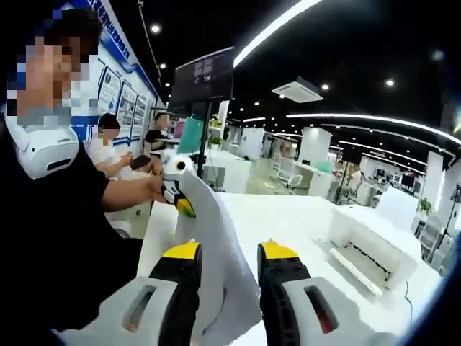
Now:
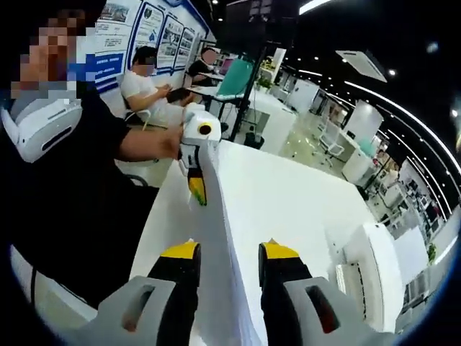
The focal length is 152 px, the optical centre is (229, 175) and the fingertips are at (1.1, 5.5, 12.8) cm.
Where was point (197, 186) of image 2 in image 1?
[184, 203]
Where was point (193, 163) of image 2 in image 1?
[176, 191]
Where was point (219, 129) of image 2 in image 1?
[191, 165]
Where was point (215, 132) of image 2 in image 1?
[189, 167]
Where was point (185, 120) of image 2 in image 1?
[162, 162]
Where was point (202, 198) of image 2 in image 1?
[191, 212]
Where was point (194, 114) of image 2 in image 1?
[170, 156]
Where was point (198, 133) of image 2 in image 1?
[176, 169]
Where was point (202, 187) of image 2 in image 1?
[189, 205]
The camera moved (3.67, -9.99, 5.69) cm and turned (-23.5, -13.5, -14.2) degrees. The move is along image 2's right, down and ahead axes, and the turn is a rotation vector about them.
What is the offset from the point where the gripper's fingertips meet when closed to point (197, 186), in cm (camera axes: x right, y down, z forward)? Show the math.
In image 1: (184, 203)
Lens distortion: small
Corrected for the turn = (184, 203) rotated by (23.5, 13.5, 14.2) degrees = (223, 133)
Parallax in y = 133 - 186 = -53 px
Pixels from centre = 133 - 175 = -42 px
Depth = (focal length * move down - pixels from centre * move ahead) / parallax = (152 * (-9.99) - (-42) * 5.69) / (-53) = (-1518.48 - (-238.98)) / (-53) = -1279.5 / (-53) = 24.1 cm
Right of the camera: about -5.3 cm
Down from the camera: about 1.7 cm
From the fingertips = (right, down, depth) - fingertips = (-5.3, 1.7, 24.1) - (1.1, 5.5, 12.8) = (-6.4, -3.8, 11.3) cm
Between the fingers? no
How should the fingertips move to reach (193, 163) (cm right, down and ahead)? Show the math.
In image 1: (176, 191)
Lens distortion: small
Corrected for the turn = (176, 191) rotated by (23.5, 13.5, 14.2) degrees = (218, 119)
Parallax in y = 119 - 163 = -44 px
Pixels from centre = 119 - 175 = -56 px
Depth = (focal length * move down - pixels from centre * move ahead) / parallax = (152 * (-9.99) - (-56) * 5.69) / (-44) = (-1518.48 - (-318.64)) / (-44) = -1199.84 / (-44) = 27.3 cm
Right of the camera = (x - centre x) * depth / focal length = (193 - 229) * 27.3 / 152 = -6.5 cm
Down from the camera = (y - centre y) * depth / focal length = (163 - 175) * 27.3 / 152 = -2.2 cm
From the fingertips = (right, down, depth) - fingertips = (-6.5, -2.2, 27.3) - (1.1, 5.5, 12.8) = (-7.6, -7.7, 14.5) cm
Between the fingers? no
